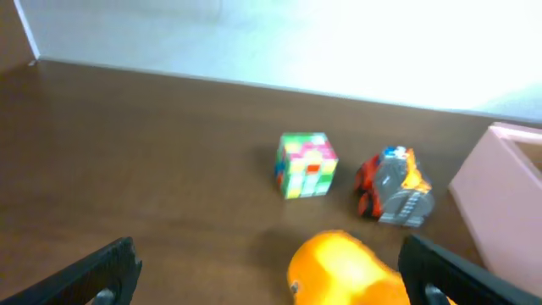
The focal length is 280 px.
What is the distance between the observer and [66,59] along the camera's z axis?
24.04 inches

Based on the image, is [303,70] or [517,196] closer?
[517,196]

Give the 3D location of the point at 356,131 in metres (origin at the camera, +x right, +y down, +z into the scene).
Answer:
(0.149, -0.038, 0.489)

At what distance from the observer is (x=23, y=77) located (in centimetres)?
52.6

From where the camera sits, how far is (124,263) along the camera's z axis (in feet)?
0.284

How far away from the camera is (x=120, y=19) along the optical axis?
1.807ft

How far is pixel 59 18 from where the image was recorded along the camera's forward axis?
560 millimetres

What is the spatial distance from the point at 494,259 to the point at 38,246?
0.455 metres

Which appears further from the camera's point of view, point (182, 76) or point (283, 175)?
point (182, 76)

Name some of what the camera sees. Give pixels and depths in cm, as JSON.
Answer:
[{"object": "container", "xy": [500, 199], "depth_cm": 29.4}, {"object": "cube", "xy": [306, 165], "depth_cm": 31.7}, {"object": "yellow toy", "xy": [344, 271], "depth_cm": 20.7}]

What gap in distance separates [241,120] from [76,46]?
0.426m

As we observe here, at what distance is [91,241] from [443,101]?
2.192 ft

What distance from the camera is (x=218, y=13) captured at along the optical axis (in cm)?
53.0

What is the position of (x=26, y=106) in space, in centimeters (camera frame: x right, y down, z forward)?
(-40.5, -7.7, 44.8)

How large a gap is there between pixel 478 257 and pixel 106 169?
45.3 centimetres

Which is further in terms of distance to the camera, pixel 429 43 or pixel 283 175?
pixel 429 43

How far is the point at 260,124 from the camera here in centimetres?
47.7

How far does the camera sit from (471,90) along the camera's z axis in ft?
1.880
